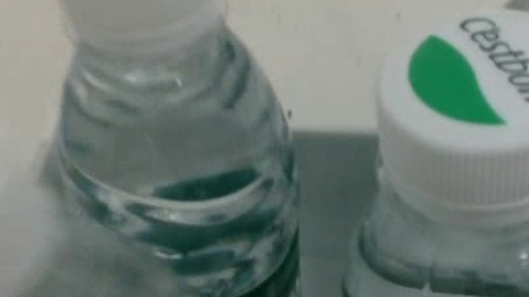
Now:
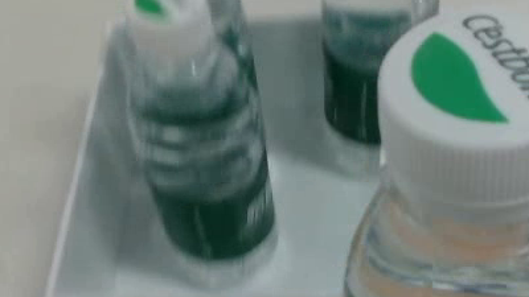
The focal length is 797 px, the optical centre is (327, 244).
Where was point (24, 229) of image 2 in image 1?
out of view
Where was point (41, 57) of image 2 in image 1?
out of view
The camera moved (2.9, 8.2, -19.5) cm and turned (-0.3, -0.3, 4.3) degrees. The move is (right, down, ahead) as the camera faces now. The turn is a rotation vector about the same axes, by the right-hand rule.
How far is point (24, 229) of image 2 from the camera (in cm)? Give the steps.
Match in image 1: out of view, so can't triangulate
Depth ~ 45.6 cm
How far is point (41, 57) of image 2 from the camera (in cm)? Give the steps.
Match in image 1: out of view, so can't triangulate
Depth ~ 55.0 cm
